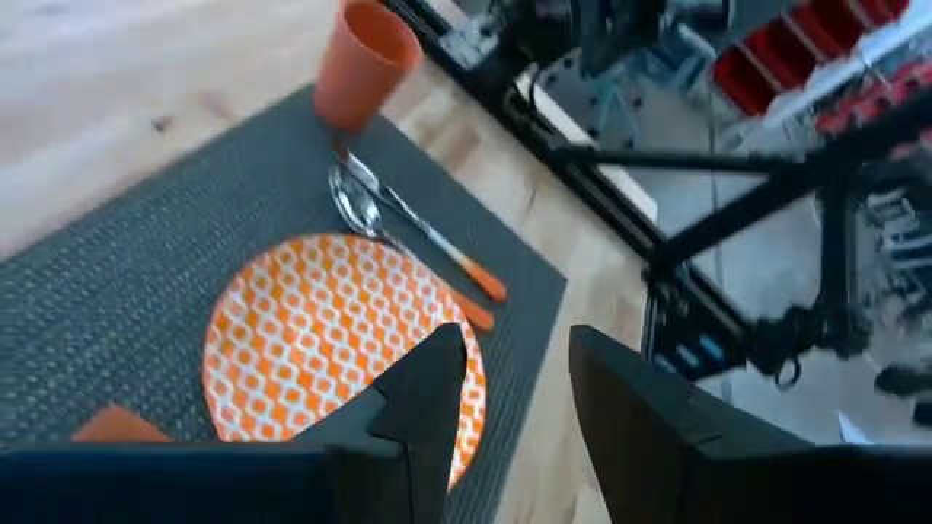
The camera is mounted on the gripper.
How far are the fingers' ends from the red cup located at (373, 56)? (Unit: mm)
Answer: 356
hmm, the plate located at (331, 304)... left of my hand or right?
Answer: left
What advance is still needed to bring the fingertips level with the plate located at (331, 304)? (Unit: mm)
Answer: 246
